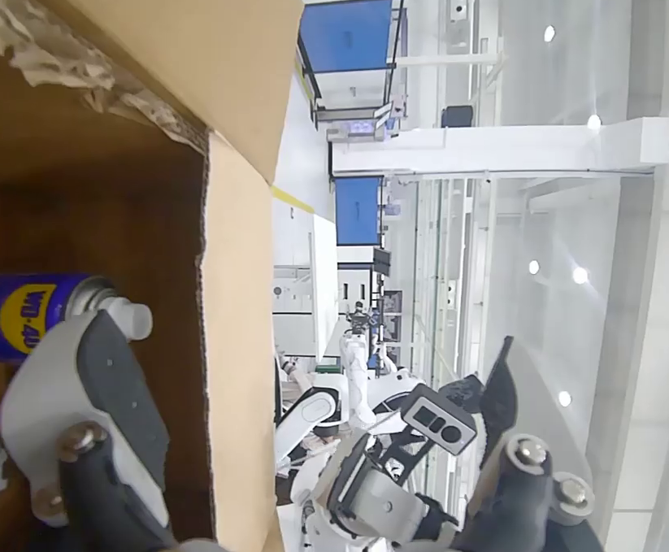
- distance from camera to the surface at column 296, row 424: 193 centimetres
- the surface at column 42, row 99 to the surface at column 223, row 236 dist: 8 centimetres
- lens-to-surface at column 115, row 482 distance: 7 centimetres
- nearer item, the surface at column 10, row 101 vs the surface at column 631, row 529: the surface at column 10, row 101
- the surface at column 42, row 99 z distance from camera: 12 centimetres
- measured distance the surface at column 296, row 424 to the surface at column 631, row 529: 493 centimetres
